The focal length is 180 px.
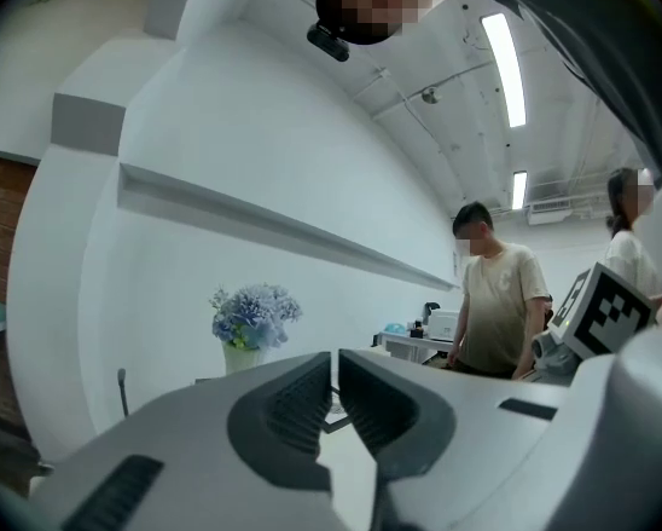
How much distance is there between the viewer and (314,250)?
50.31 inches

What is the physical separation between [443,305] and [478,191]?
2.720 m

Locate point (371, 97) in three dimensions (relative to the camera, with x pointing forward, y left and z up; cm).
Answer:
(144.2, -41.3, 173.0)

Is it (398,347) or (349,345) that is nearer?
(349,345)

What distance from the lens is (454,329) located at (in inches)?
50.03

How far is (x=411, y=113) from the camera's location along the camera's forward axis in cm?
172.7

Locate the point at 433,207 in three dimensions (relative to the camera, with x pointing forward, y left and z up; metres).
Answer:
(3.167, -1.983, 1.124)

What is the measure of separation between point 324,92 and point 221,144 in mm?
1437

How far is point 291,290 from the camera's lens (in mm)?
1116

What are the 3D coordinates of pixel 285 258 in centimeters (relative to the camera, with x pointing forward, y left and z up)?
(111.3, 28.2, 4.5)

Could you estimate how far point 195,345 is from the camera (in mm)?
706

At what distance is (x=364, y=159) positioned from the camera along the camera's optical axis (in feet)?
5.634

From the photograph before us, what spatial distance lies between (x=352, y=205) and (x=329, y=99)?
1.226 m

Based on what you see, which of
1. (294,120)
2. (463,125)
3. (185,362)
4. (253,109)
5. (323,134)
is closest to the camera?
(185,362)

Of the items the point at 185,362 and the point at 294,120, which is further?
the point at 294,120

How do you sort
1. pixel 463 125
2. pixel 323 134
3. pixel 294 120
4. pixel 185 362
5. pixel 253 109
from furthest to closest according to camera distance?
1. pixel 463 125
2. pixel 323 134
3. pixel 294 120
4. pixel 253 109
5. pixel 185 362

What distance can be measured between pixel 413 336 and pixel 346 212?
122.8 cm

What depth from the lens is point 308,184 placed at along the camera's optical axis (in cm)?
115.4

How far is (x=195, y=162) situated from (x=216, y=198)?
0.674 ft

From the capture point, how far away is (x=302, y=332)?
3.704 ft

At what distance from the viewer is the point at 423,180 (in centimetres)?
289.7

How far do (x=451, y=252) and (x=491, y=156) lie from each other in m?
2.131

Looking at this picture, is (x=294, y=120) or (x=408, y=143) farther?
(x=408, y=143)
